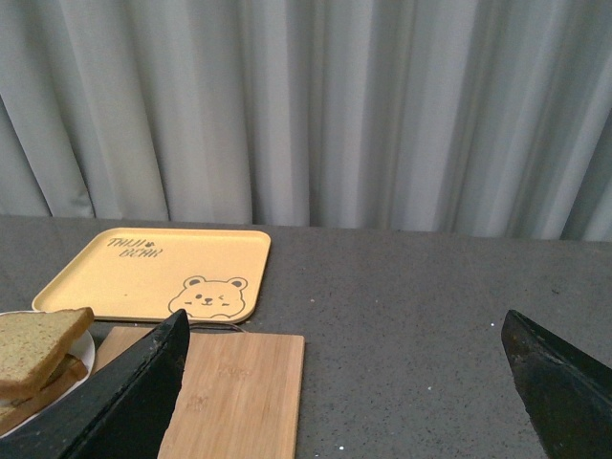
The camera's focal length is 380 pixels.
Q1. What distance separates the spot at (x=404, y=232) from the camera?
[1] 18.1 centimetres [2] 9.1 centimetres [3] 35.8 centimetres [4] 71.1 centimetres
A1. 4

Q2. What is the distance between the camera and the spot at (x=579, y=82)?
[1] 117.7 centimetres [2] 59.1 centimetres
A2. 2

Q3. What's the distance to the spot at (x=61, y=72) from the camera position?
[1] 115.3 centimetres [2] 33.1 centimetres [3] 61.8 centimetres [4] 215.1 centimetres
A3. 3

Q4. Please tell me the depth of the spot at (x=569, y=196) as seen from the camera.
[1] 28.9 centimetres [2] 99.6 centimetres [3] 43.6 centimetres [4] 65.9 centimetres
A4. 4

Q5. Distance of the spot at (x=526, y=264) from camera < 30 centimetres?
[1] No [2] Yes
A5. 1

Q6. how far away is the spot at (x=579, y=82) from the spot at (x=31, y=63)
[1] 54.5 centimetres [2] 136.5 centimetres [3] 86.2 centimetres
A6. 3

